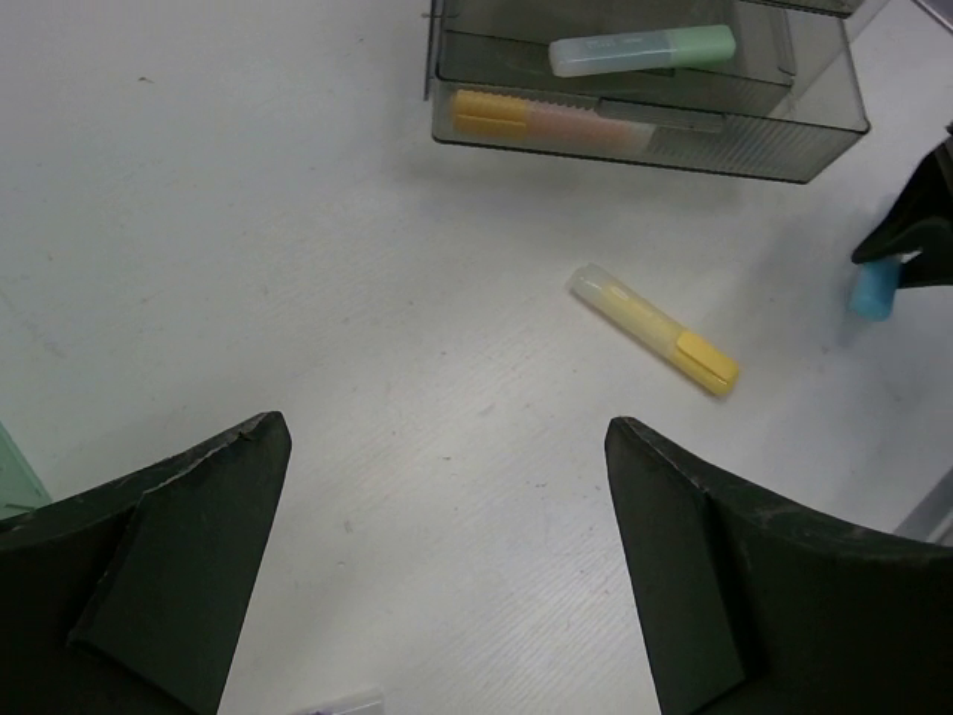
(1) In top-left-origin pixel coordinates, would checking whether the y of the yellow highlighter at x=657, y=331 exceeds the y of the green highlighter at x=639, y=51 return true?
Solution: yes
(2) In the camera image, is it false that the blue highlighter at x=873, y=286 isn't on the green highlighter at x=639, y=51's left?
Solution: no
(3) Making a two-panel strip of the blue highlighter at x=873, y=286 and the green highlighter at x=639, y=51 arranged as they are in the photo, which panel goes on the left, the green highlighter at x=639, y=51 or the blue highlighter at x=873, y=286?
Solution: the green highlighter
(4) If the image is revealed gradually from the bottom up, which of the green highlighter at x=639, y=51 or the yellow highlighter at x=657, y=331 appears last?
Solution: the green highlighter
